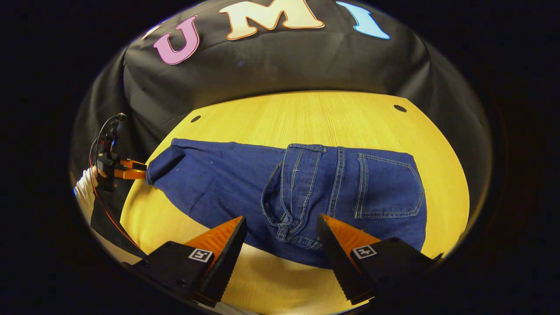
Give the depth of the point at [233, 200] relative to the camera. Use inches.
around 8.4 inches
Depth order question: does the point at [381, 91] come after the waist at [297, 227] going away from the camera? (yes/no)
yes
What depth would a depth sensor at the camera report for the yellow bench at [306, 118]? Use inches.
around 14.9 inches
